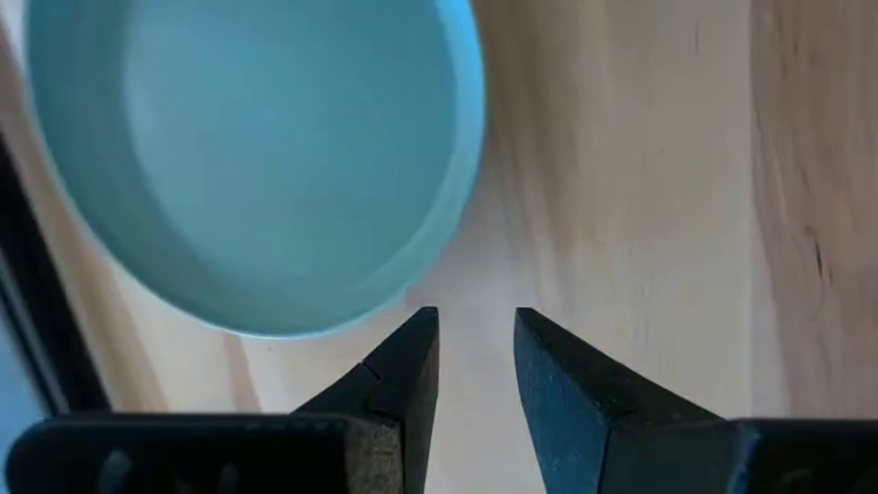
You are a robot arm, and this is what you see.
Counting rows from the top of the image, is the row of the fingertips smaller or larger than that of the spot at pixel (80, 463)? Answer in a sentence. The row number is smaller for the fingertips.
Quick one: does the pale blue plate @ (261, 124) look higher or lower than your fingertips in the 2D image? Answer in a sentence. The pale blue plate @ (261, 124) is higher in the 2D image.
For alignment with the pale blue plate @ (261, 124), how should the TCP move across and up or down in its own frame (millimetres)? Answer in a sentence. In gripper coordinates, pointing the fingers straight at the pale blue plate @ (261, 124) calls for a shift of 86 mm left and 42 mm up.
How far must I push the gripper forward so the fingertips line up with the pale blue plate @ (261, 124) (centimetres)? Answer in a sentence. Along the gripper's pointing direction, the pale blue plate @ (261, 124) lies ahead of the fingertips by 9.5 cm.
